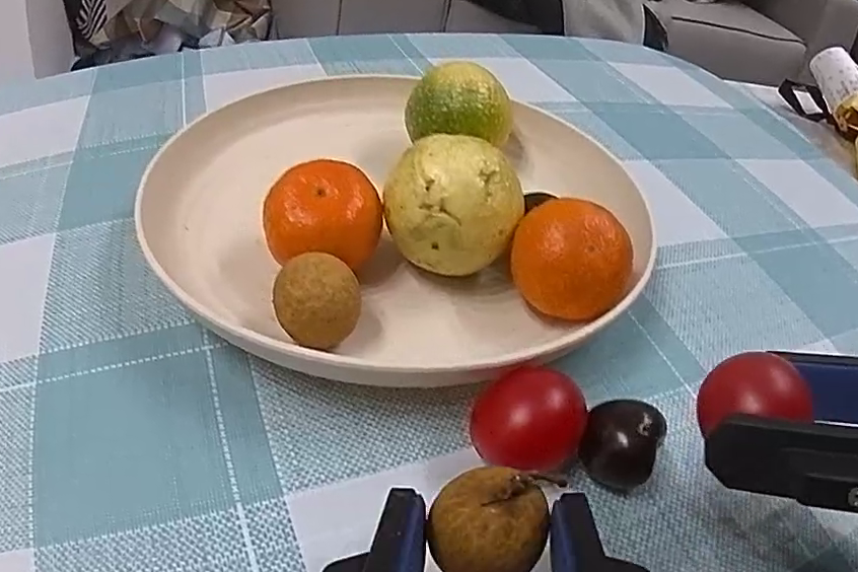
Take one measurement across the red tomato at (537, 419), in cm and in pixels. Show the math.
Real span ≈ 3.0 cm
Edge pixels: (472, 408), (583, 427)
Apparent span = sqrt((583 - 472)^2 + (427 - 408)^2) = 113 px
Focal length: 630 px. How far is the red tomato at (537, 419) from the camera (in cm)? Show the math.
Distance from the camera = focal length * real span / apparent span = 630 * 3.0 / 113 = 16.7 cm
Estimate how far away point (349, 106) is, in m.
0.288
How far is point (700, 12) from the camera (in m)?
1.158
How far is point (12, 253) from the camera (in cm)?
20.1
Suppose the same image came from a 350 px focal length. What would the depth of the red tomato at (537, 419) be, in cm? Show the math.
Distance from the camera = focal length * real span / apparent span = 350 * 3.0 / 113 = 9.3 cm
